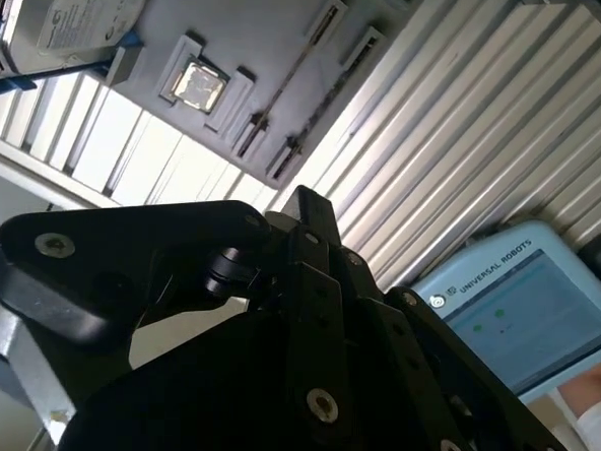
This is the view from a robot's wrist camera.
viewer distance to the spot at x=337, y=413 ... 2.5 inches
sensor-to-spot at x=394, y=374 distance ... 3.1 inches
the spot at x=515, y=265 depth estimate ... 15.2 inches
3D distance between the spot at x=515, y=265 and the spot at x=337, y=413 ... 15.0 inches
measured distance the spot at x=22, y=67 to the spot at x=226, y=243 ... 7.2 inches
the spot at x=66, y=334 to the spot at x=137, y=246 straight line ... 0.9 inches
